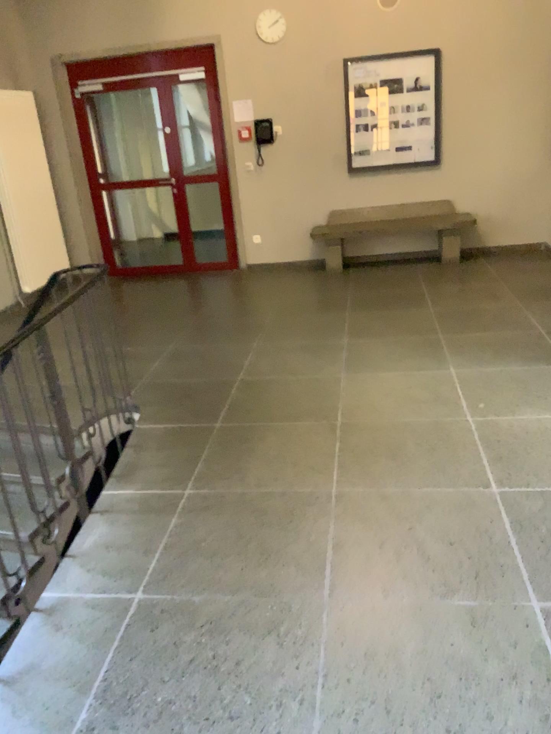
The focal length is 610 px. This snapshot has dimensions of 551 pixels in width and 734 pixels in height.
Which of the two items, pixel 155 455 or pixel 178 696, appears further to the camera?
pixel 155 455

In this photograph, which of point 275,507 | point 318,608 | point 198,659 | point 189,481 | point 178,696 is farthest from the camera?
point 189,481

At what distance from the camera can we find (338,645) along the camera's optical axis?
6.37 ft

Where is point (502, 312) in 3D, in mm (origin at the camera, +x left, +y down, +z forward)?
(-1789, -365, 4824)

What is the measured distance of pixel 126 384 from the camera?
3461 mm

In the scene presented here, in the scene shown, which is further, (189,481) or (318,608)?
(189,481)

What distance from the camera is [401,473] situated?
2.84 m

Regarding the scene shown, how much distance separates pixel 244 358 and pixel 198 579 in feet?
7.67

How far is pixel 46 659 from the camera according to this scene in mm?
2010

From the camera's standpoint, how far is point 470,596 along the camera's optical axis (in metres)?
2.08

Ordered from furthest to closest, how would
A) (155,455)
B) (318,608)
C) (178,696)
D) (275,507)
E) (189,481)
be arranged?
1. (155,455)
2. (189,481)
3. (275,507)
4. (318,608)
5. (178,696)

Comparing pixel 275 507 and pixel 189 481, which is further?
pixel 189 481

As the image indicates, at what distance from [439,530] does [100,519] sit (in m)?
1.45

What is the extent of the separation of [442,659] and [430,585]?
32cm

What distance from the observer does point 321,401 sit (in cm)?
366

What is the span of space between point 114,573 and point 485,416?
2.03 m

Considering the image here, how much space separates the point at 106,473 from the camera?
3029 mm

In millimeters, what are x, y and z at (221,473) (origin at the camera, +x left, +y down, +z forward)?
(260, 557, 3000)

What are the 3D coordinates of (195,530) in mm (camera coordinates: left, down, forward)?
(332, 720, 2578)

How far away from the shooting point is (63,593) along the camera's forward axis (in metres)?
2.29

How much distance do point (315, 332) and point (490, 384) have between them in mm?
1572

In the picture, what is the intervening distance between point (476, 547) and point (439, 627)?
44 centimetres

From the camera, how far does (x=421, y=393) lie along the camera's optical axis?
11.9 feet
